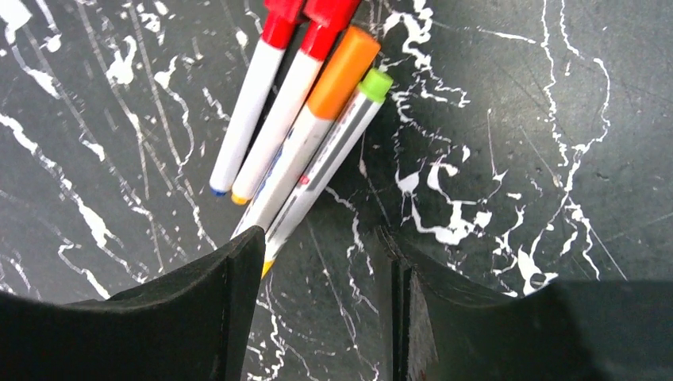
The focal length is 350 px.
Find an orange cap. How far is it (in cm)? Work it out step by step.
Location: (358, 48)
Endpoints: (318, 117), (367, 33)
Size in the image = sqrt((367 - 318)^2 + (117 - 33)^2) = 97 px
Actual size: about 3.1 cm
Depth = focal length * actual size / size in the image = 350 * 3.1 / 97 = 11.2 cm
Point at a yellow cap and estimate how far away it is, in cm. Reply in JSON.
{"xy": [239, 200], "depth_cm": 15.1}
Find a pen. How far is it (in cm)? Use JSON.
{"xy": [281, 23], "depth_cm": 10.8}
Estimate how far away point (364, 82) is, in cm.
11.5
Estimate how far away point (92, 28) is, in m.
0.132
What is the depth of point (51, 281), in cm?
23.3
